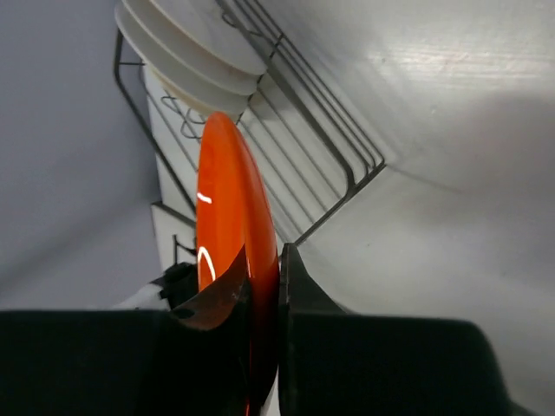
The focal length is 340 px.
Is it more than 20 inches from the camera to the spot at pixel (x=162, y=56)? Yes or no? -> no
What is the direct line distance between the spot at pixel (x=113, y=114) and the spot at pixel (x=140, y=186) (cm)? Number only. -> 17.5
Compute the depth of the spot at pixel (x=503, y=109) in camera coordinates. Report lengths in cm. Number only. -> 27.6
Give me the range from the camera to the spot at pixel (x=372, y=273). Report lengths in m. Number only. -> 0.426
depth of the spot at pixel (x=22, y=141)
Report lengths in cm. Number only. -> 63.2
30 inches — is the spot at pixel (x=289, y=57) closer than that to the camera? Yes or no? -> yes
